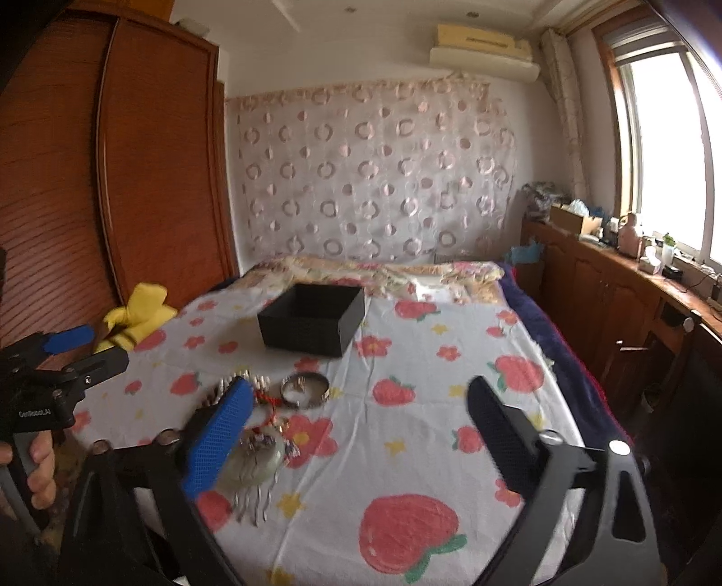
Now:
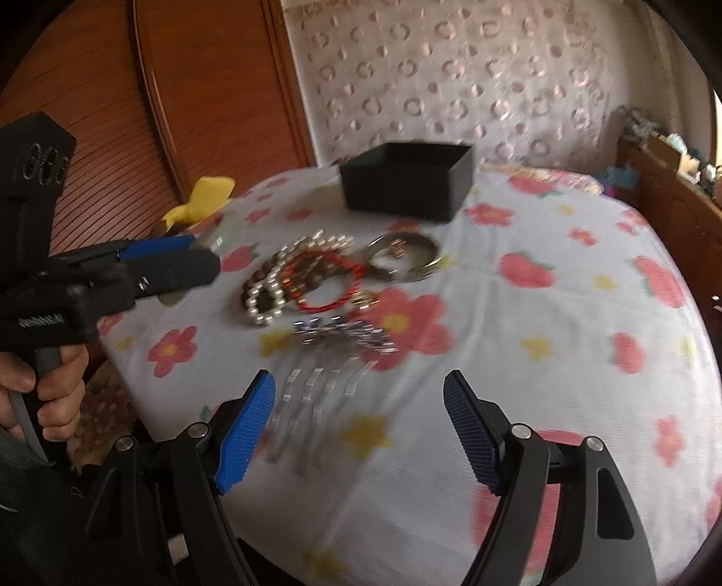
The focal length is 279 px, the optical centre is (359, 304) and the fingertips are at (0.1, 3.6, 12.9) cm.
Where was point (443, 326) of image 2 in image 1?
[331, 439]
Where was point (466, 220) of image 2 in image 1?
[353, 353]
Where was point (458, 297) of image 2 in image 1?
[342, 418]
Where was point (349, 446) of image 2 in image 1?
[281, 510]
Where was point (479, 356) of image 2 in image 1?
[355, 455]
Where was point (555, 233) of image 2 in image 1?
[424, 354]
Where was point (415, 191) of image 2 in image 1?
[314, 338]
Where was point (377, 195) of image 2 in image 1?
[286, 339]
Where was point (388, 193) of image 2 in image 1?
[295, 338]
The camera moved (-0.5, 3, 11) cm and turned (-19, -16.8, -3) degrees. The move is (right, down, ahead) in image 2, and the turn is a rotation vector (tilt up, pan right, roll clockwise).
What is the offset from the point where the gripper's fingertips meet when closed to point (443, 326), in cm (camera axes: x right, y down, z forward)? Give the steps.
Same point in image 1: (331, 439)
Lens distortion: too large to triangulate
Depth by eye ≈ 16.7 cm
Right of the camera ≈ 5.2 cm
Down from the camera ≈ 1.4 cm
From the fingertips = (right, down, depth) − fingertips = (5.2, 1.4, 16.7) − (0.1, 3.6, 12.9) = (5.1, -2.2, 3.8) cm
Between the fingers? no
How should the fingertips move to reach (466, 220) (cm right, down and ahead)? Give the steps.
Same point in image 1: (353, 353)
Lens distortion: too large to triangulate
Depth by eye ≈ 26.0 cm
Right of the camera ≈ 10.8 cm
Down from the camera ≈ -8.5 cm
From the fingertips = (right, down, depth) − fingertips = (10.8, -8.5, 26.0) − (0.1, 3.6, 12.9) = (10.7, -12.1, 13.1) cm
Between the fingers? no
